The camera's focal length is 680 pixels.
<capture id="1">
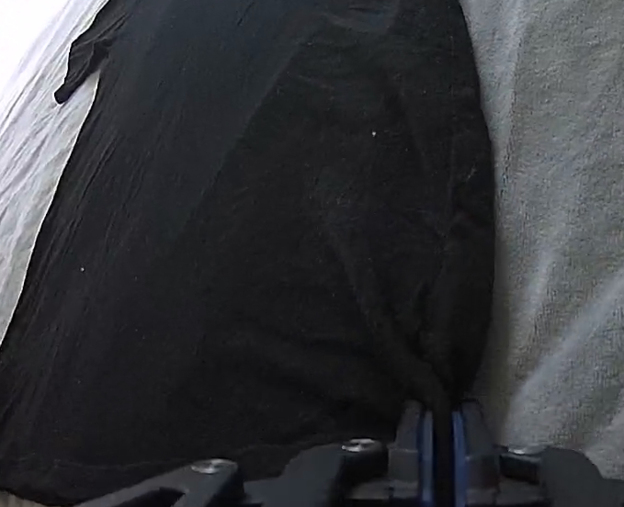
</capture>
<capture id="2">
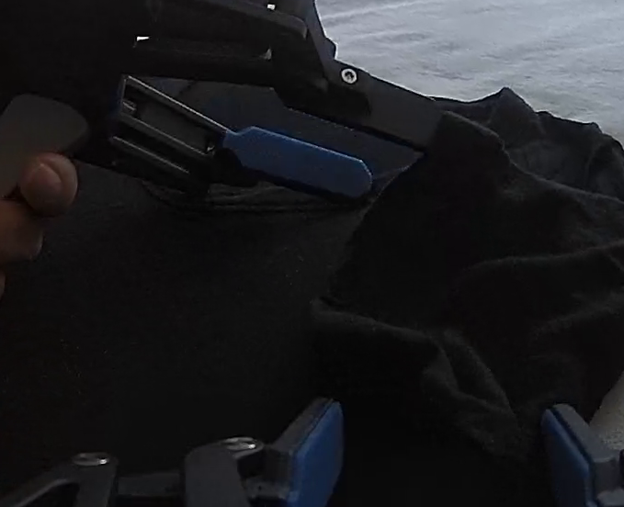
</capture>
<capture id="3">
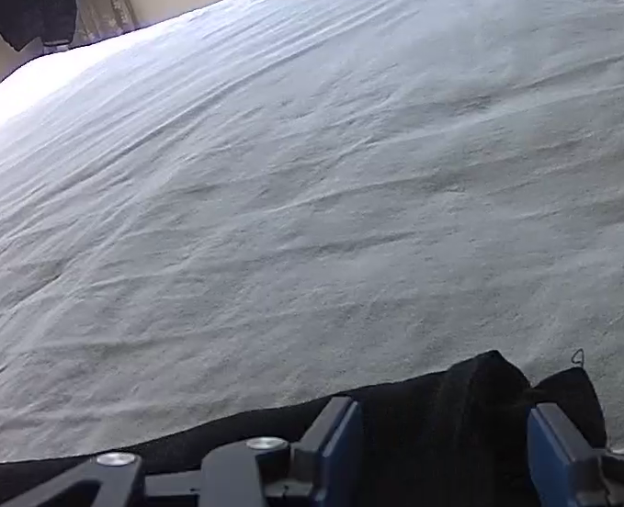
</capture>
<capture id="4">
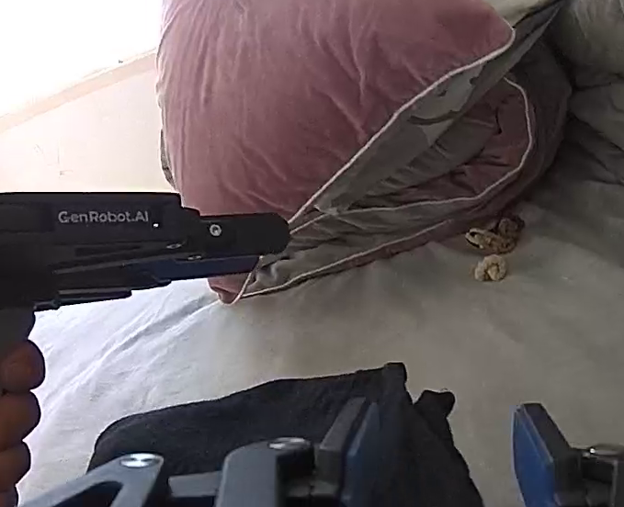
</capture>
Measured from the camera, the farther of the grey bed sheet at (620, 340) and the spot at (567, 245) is the spot at (567, 245).
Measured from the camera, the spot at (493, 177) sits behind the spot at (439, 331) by 211mm.
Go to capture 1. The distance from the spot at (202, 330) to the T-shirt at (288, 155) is 77mm.
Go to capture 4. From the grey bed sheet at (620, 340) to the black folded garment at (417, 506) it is 283mm.
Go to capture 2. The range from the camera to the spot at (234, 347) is 175mm.
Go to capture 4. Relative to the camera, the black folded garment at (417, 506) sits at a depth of 181mm.
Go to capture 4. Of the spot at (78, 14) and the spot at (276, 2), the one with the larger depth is the spot at (78, 14).
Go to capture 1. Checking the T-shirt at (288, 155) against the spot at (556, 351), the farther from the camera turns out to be the T-shirt at (288, 155).
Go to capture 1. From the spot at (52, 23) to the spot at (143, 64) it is 637mm.
